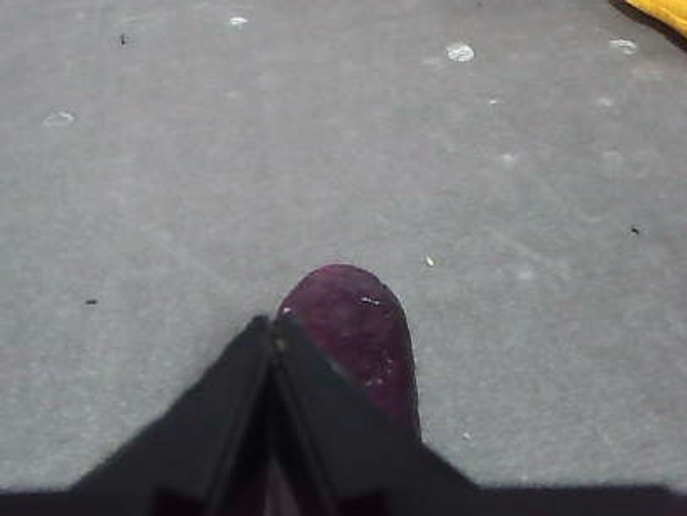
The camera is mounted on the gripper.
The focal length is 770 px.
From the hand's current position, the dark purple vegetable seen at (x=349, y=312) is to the right.
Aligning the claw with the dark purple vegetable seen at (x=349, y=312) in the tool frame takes 0.023 m right and 0.045 m down.
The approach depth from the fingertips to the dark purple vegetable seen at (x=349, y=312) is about 0.096 m.
